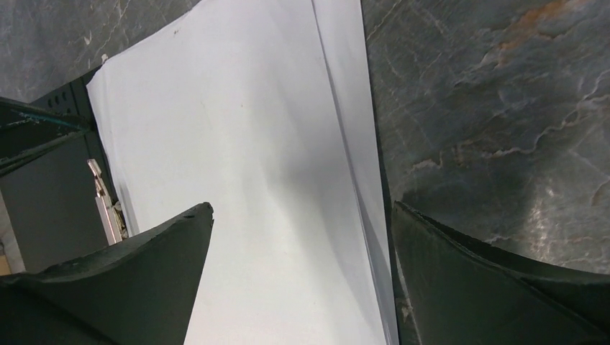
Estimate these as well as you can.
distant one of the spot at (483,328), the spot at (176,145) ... the spot at (176,145)
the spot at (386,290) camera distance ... 0.164 m
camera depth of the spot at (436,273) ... 0.100 m
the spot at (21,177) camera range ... 0.361 m
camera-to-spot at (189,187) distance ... 0.222 m
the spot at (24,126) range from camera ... 0.231 m
